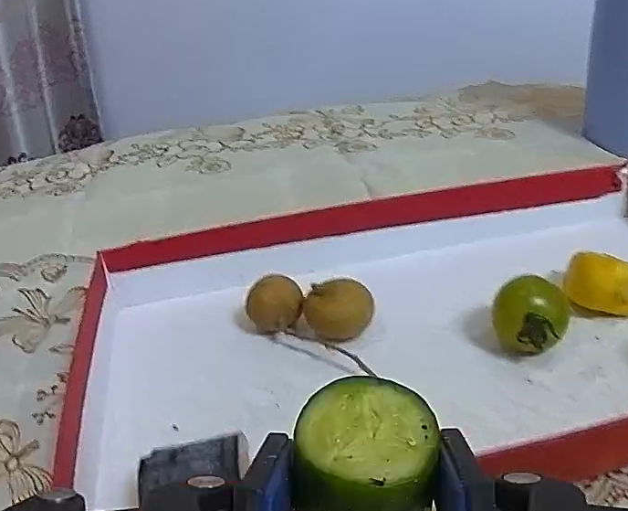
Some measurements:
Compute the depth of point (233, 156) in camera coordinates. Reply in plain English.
Maybe 0.551 metres.
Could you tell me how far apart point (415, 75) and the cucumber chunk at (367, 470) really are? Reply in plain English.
It's about 1.149 metres.
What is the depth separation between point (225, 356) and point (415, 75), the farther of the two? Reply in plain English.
That's about 0.897 metres.
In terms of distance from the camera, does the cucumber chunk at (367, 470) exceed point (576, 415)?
nope
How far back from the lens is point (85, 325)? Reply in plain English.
Roughly 0.293 metres.
